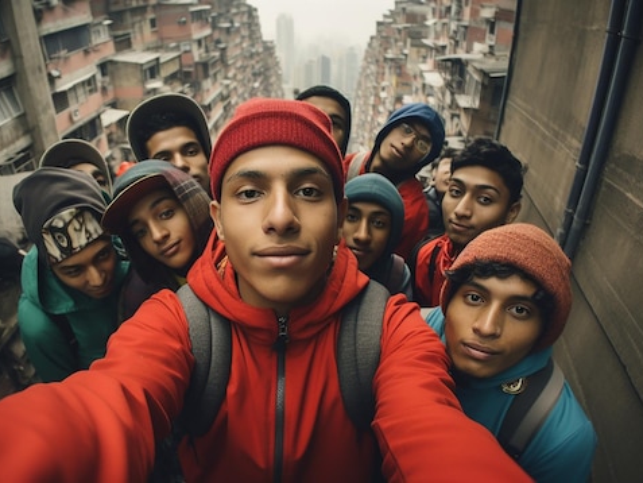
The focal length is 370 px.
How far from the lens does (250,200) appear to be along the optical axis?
1755mm

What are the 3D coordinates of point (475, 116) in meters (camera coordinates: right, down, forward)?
(6.89, -5.70, 17.70)

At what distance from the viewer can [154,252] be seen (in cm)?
285

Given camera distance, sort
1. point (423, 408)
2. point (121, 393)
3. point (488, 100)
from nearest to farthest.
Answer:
point (121, 393)
point (423, 408)
point (488, 100)

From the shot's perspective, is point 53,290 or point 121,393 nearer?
point 121,393

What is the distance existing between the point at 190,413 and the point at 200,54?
3844 cm

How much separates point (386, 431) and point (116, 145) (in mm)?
24934

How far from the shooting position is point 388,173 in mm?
4800

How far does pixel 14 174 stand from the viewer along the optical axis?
1255cm

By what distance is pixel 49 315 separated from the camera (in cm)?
289

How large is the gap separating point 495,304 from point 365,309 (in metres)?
0.86

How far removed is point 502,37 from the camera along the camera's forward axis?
20.9 metres

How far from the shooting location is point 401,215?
3.60m

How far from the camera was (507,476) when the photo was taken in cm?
126

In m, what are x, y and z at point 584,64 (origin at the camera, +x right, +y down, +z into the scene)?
(3.07, -2.10, 4.72)

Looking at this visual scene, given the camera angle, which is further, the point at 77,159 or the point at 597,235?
the point at 77,159

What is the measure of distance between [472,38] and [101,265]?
29447 mm

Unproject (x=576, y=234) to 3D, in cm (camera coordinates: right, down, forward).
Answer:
(271, -8, 430)

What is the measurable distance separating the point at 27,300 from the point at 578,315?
17.7ft

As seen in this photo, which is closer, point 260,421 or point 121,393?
point 121,393

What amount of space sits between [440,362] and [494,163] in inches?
103

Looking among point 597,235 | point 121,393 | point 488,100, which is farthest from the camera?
point 488,100

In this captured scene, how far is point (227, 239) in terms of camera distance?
178cm
